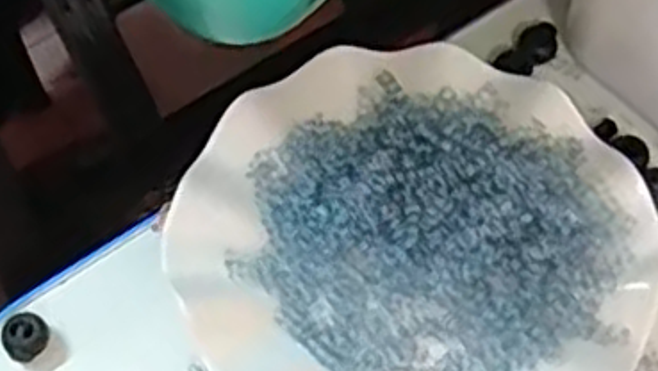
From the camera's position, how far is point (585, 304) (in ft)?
1.35

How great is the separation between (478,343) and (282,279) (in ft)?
0.26

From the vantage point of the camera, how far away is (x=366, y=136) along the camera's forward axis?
441 millimetres

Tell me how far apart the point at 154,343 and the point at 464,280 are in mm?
124

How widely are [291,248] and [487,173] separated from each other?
0.08m

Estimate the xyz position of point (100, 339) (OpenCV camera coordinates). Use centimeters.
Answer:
(-9.0, 6.1, 41.3)

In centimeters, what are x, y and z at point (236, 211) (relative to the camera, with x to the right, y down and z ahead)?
(-3.8, 1.1, 42.7)

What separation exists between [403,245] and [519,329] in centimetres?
5.5

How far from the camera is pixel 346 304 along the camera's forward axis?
416mm

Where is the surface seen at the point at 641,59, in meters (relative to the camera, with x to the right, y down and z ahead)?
(0.135, -0.054, 0.465)

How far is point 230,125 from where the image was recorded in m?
0.44

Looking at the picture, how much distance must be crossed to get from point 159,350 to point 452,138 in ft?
0.47

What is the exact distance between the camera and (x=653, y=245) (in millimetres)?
421

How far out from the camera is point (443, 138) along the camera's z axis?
0.43 meters

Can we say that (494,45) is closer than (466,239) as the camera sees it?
No

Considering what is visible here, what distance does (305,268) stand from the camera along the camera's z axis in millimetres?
419

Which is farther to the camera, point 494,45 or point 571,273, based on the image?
point 494,45

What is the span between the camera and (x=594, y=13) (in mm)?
469

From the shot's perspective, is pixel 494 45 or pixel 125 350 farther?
pixel 494 45

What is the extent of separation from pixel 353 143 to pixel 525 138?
7.1 cm

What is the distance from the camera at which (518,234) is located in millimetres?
420
